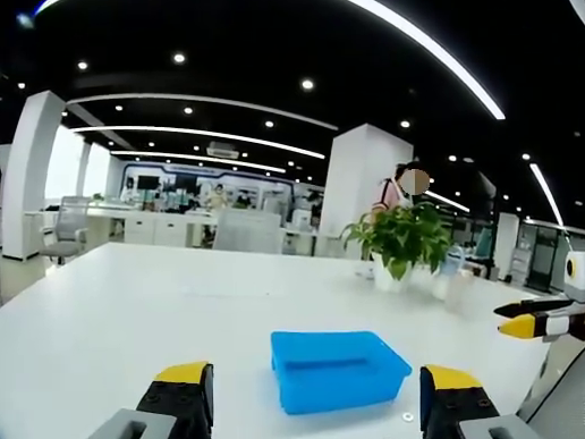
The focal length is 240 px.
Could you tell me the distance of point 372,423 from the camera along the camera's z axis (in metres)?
0.191

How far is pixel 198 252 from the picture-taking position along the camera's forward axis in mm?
1003

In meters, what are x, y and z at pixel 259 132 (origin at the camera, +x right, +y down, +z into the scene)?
(-0.686, -1.740, 4.521)

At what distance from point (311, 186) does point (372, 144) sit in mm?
2128

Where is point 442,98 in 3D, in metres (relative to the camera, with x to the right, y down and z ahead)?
(1.665, -1.493, 2.131)

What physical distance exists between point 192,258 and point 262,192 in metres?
4.223

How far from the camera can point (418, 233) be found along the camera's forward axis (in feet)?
2.242

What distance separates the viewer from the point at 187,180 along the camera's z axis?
4928 mm

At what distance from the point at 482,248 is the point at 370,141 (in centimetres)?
210.9

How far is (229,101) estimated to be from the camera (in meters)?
3.309

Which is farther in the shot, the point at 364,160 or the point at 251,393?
the point at 364,160

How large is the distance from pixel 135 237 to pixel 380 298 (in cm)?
260.5

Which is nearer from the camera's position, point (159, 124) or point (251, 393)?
point (251, 393)

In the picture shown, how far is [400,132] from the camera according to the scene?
10.567 ft

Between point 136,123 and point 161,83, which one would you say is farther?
point 136,123

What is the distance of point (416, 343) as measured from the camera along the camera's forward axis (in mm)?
400

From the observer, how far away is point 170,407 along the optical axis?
0.056 m

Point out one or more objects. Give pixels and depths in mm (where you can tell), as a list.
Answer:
- blue container (337, 369): 305 mm
- white table (115, 319)
